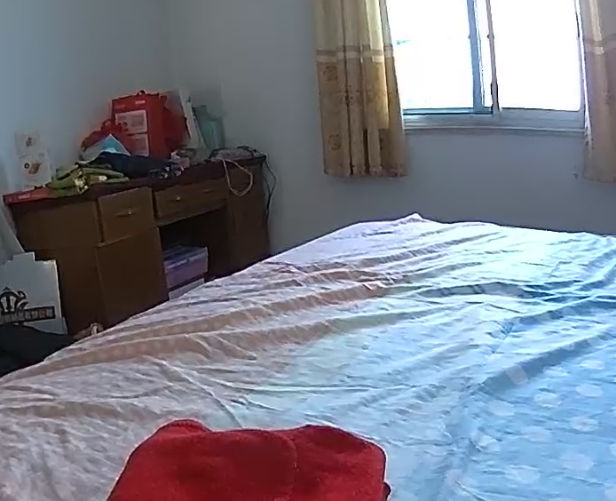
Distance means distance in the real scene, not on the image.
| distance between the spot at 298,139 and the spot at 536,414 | 7.7 ft |
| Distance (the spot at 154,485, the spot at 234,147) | 8.5 ft |
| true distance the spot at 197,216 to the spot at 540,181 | 5.1 ft |
